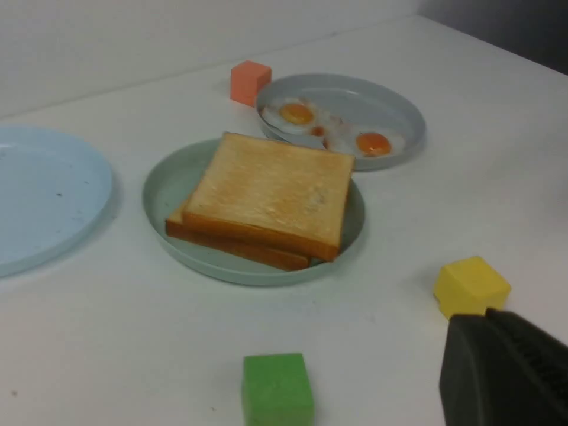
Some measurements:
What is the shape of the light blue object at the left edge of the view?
Round and flat
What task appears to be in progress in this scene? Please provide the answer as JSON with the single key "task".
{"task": "arranging toast and other food on dishes"}
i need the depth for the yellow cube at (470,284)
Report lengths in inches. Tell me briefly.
Maybe 14.3 inches.
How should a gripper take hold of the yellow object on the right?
Grasp it by two opposite sides
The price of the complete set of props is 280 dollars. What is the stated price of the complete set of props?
280 dollars
